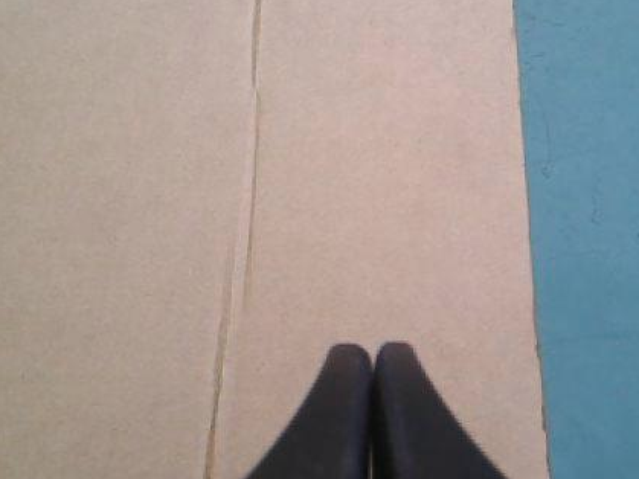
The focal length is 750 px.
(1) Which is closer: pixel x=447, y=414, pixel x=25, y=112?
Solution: pixel x=447, y=414
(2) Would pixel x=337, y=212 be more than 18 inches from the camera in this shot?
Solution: no
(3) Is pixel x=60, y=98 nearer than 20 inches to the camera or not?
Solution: yes
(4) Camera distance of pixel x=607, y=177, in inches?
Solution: 10 inches
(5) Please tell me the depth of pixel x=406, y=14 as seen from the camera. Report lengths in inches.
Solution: 12 inches
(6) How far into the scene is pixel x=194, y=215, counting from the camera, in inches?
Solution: 11 inches
